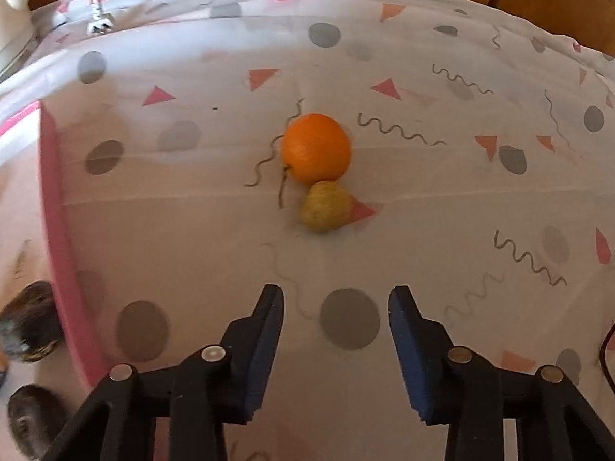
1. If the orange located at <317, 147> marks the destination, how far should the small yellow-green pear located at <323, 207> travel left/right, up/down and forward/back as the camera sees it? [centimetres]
Left by 0.4cm / up by 3.2cm / forward by 0.6cm.
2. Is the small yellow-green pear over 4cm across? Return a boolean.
False
